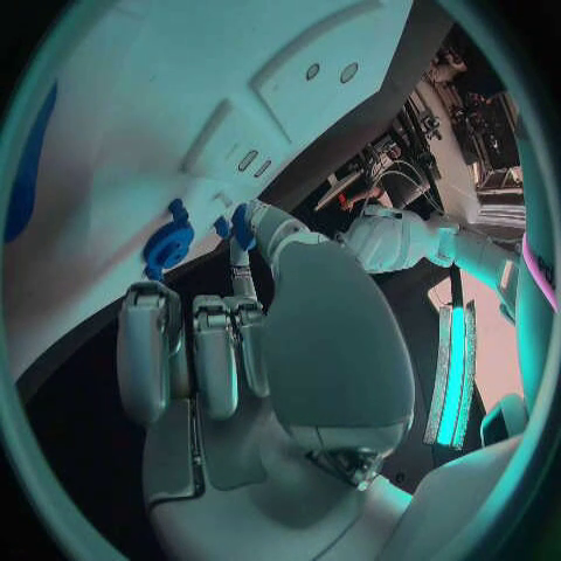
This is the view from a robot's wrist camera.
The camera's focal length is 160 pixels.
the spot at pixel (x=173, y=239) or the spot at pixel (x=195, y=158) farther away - The spot at pixel (x=173, y=239).
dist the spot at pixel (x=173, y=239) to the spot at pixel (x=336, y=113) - 0.231 m.
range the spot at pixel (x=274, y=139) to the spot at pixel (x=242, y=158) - 0.039 m.
